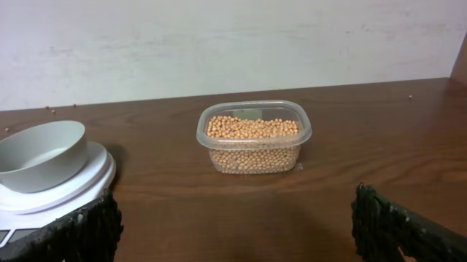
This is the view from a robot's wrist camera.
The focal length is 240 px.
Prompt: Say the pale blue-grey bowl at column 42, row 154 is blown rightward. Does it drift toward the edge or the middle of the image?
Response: the middle

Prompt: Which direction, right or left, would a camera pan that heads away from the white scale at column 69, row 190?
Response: right

